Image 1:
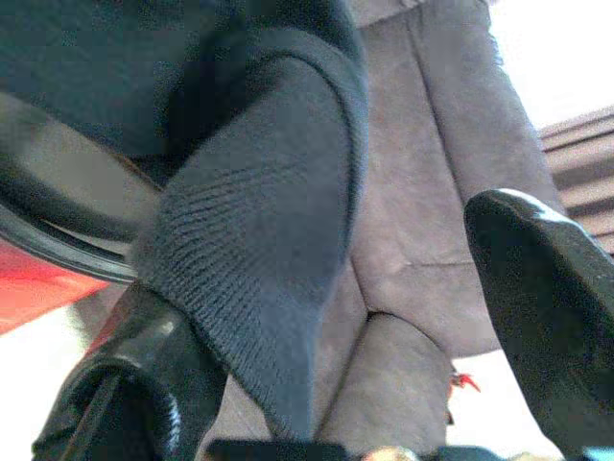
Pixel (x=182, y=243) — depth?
0.061 m.
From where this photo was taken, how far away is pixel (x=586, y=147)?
1.110 m.
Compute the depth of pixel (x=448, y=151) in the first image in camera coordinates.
0.923 m.
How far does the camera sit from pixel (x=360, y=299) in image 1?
0.967 m.
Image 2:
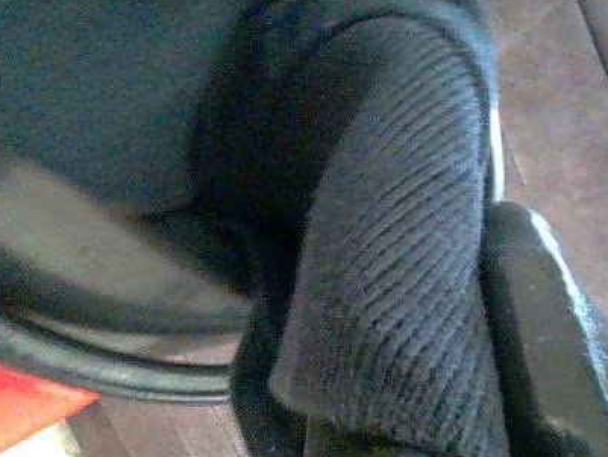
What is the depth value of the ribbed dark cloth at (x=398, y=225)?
0.059 m.
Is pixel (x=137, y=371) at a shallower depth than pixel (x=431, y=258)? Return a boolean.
False
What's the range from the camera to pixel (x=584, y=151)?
0.866 m.
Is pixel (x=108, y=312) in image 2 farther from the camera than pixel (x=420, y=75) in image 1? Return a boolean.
False
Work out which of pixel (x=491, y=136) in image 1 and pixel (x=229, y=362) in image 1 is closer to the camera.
Pixel (x=229, y=362) in image 1.
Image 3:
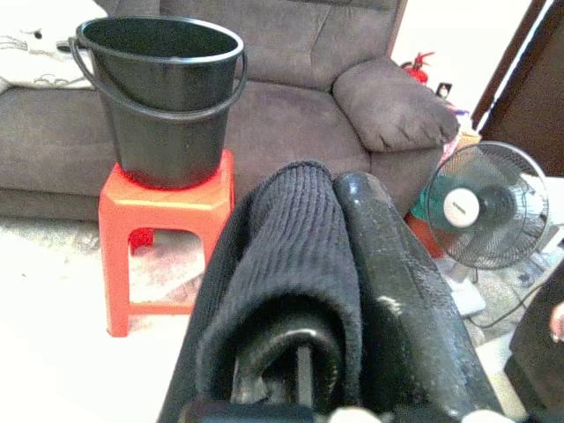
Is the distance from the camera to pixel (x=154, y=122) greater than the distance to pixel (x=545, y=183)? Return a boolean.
False
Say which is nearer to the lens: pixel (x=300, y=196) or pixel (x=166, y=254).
Pixel (x=300, y=196).
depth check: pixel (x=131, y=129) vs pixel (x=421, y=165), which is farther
Pixel (x=421, y=165).
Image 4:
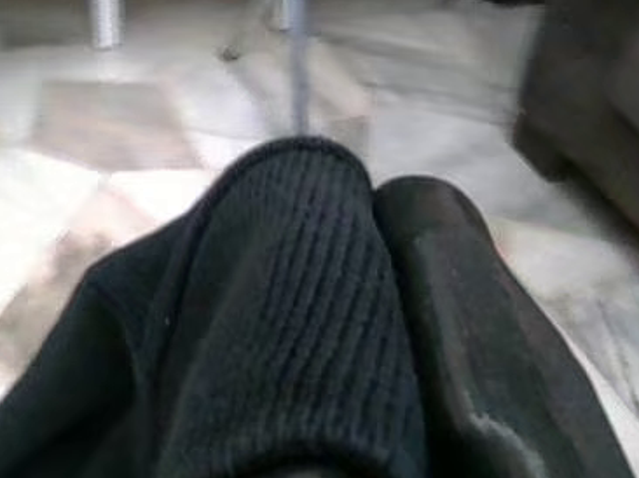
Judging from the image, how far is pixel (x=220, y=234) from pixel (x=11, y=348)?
0.903 m.
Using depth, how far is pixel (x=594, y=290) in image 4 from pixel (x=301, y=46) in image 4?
0.607 m.
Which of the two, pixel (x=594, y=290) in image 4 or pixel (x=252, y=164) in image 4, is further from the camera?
Pixel (x=594, y=290) in image 4.
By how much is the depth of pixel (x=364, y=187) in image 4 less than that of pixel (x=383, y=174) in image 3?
1.027 m.
